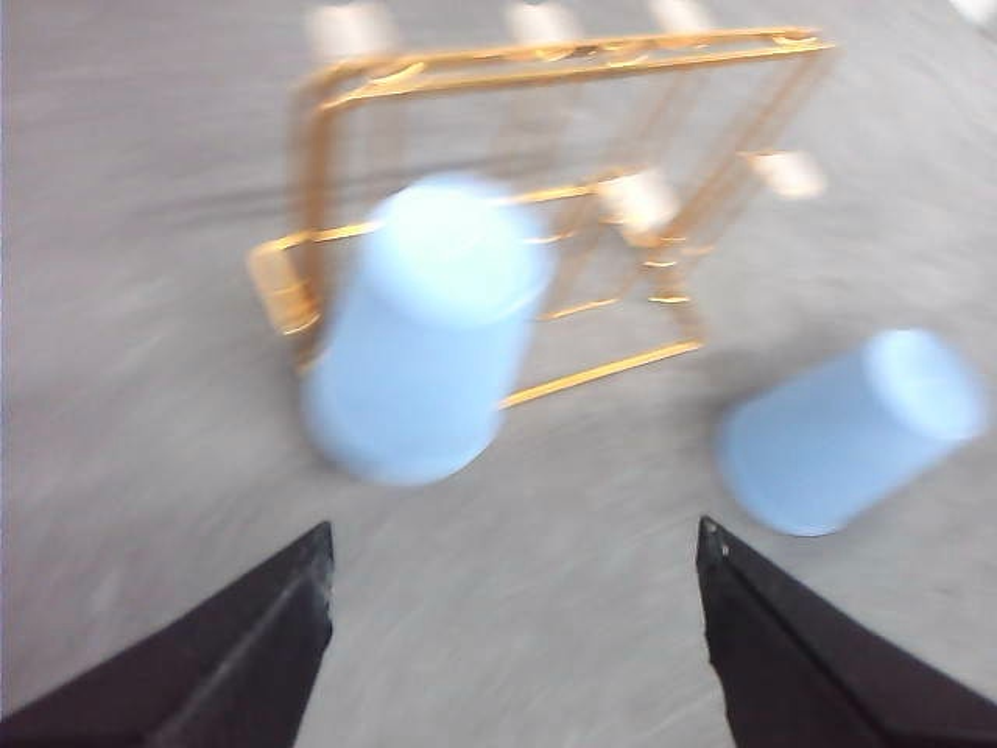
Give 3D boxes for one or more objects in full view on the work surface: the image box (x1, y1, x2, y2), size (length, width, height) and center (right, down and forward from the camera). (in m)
1. blue cup: [302, 175, 553, 485]; [0.070, 0.066, 0.152]; [-0.033, 0.002, 0.285] m
2. blue cup: [718, 330, 988, 536]; [0.067, 0.066, 0.110]; [0.173, 0.035, 0.357] m

